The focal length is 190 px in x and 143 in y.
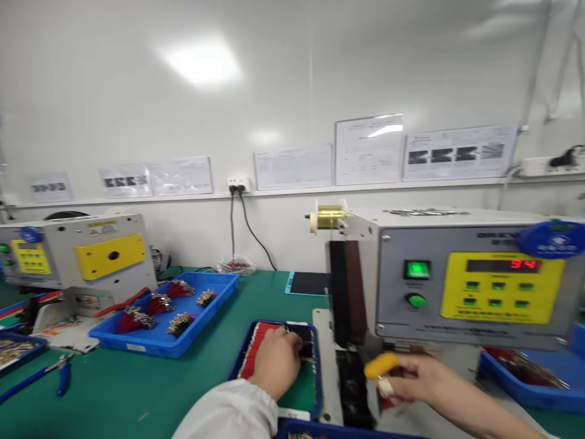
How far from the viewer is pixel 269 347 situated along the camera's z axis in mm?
357

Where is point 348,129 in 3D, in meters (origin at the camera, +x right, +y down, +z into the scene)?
(0.188, -0.417, 0.709)

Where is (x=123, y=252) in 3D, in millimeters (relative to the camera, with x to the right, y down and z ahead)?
(-470, 121, 473)

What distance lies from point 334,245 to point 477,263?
0.158m

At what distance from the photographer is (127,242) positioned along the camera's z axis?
49.1cm

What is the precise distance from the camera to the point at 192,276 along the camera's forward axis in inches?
28.36

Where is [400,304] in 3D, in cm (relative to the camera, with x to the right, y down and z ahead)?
(12.6, 13.4, 24.9)

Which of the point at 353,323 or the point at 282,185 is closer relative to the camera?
the point at 353,323

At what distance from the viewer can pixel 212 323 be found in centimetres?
50.7

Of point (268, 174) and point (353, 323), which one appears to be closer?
point (353, 323)

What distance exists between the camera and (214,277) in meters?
0.722

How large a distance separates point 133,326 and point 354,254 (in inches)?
23.72

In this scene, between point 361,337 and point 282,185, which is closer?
point 361,337

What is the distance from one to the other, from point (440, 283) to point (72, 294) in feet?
2.879

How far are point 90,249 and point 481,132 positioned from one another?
47.98 inches

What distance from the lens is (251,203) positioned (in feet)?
2.648

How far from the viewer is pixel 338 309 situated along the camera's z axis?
301 millimetres

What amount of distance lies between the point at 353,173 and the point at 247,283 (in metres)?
0.687

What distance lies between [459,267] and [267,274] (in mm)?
735

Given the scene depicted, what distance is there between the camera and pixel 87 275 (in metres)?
0.394

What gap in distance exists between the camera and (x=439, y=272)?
238mm
